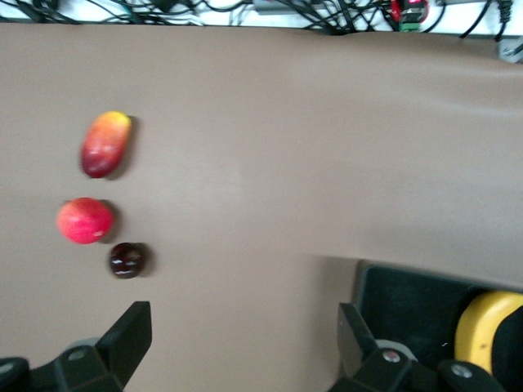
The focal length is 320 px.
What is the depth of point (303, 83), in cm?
52.4
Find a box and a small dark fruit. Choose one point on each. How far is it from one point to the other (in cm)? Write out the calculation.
Box: at (425, 299), depth ≈ 49.1 cm
Small dark fruit: at (127, 260), depth ≈ 50.9 cm
Difference across the image ≈ 47.7 cm
Depth difference = 50.9 − 49.1 = 1.8 cm
Distance = √(difference across the image² + depth difference²) = √(47.7² + 1.8²) = 47.7 cm
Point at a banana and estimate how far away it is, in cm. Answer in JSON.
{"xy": [493, 322], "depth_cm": 44.9}
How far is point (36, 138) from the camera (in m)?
0.588
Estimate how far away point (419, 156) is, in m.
0.497
